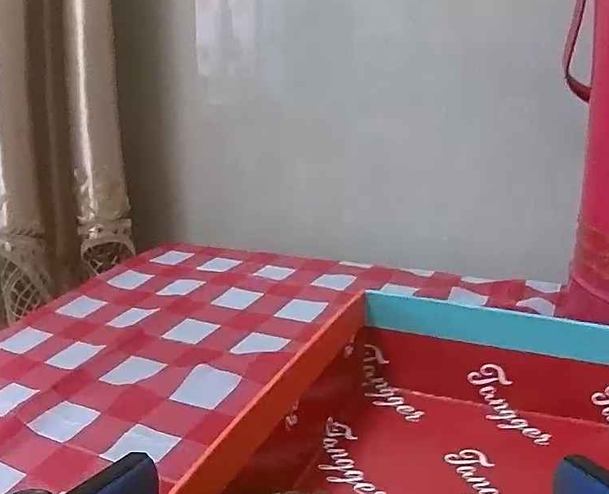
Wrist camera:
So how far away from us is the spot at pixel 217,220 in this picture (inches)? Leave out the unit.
26.1
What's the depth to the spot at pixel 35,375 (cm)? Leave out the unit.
36.7
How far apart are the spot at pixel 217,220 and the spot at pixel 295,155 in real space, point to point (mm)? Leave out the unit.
121
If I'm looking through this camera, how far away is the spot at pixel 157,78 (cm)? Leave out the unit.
64.8
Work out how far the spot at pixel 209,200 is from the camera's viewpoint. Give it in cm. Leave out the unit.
66.0
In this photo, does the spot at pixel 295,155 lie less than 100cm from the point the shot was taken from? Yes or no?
Yes
